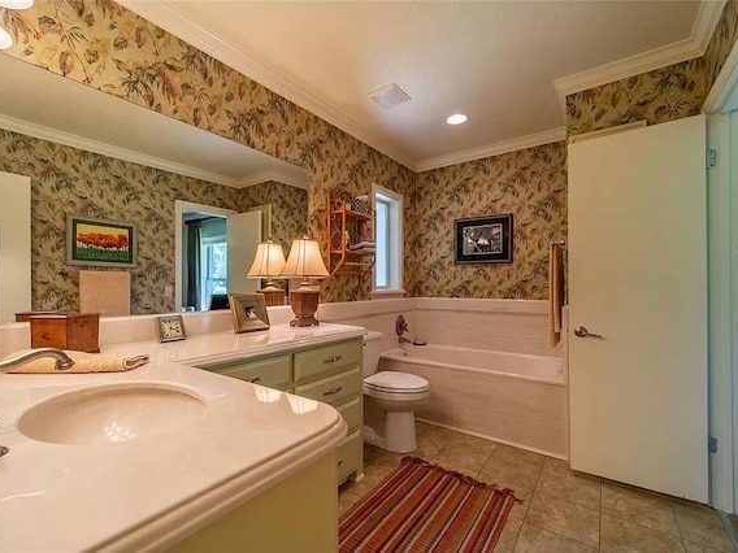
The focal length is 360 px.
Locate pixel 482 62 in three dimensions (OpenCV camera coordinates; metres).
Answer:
(0.67, -1.25, 2.09)

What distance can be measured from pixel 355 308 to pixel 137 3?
220 centimetres

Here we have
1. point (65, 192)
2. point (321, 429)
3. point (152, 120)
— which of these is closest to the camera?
point (321, 429)

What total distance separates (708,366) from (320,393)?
1.96m

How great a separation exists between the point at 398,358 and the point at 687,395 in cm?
184

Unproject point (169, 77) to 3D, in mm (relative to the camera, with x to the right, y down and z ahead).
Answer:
(-971, -970, 1722)

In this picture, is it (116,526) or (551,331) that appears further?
(551,331)

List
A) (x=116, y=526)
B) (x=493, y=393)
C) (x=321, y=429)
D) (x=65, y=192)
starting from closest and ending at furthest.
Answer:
(x=116, y=526)
(x=321, y=429)
(x=65, y=192)
(x=493, y=393)

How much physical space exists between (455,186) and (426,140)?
0.60m

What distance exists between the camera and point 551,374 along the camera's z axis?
286cm

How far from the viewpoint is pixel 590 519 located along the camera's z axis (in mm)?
1738

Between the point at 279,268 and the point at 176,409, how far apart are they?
1353mm

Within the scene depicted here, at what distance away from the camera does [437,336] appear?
3642mm

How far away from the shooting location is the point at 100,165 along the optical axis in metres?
1.47

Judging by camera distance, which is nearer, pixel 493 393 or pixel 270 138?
pixel 270 138

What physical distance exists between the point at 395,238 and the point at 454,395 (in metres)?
1.59

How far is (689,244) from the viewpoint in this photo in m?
1.82

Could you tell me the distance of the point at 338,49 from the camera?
1963 mm

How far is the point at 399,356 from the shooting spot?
3.18 meters

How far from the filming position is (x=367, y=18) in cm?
174

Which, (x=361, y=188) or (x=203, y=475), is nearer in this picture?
(x=203, y=475)

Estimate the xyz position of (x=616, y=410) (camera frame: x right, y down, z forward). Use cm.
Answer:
(139, 76, 201)

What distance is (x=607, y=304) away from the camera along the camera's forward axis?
203cm
